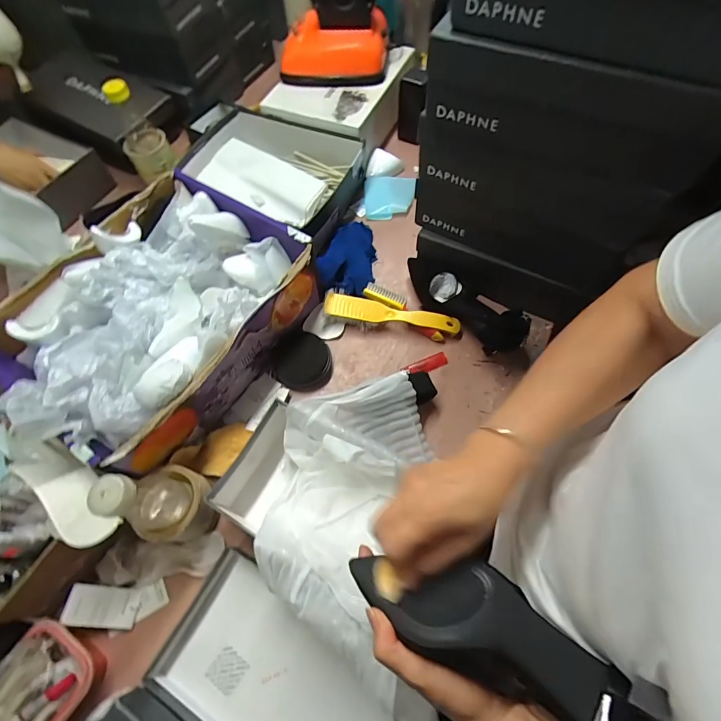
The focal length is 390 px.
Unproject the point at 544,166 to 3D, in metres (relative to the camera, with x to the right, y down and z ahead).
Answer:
(0.207, -0.219, 0.441)

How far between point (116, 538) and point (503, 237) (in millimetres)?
672

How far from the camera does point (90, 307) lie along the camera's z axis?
55.8 centimetres

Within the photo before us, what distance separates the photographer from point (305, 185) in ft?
2.69

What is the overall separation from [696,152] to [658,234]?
9.2 cm

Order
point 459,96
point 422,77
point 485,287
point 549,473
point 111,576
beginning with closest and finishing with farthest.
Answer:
point 549,473 < point 459,96 < point 111,576 < point 485,287 < point 422,77

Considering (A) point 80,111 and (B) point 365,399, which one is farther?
(A) point 80,111

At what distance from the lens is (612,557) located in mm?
248

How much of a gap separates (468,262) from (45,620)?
0.74 metres

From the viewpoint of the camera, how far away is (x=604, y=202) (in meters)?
0.44

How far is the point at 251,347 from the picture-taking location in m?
0.57

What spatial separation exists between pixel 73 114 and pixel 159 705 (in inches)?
40.64

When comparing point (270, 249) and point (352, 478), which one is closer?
point (352, 478)

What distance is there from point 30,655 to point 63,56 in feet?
3.83

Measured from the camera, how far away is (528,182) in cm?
46.5

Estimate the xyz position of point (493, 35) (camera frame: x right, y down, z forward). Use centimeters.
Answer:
(12.6, -30.9, 37.2)

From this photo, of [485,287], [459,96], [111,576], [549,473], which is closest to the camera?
[549,473]

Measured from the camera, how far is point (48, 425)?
16.95 inches

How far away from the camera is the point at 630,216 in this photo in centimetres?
44.0

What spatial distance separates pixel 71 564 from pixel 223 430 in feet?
0.77

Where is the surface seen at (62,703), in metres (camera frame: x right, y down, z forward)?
(-0.336, 0.387, 0.441)

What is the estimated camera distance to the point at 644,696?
0.22m
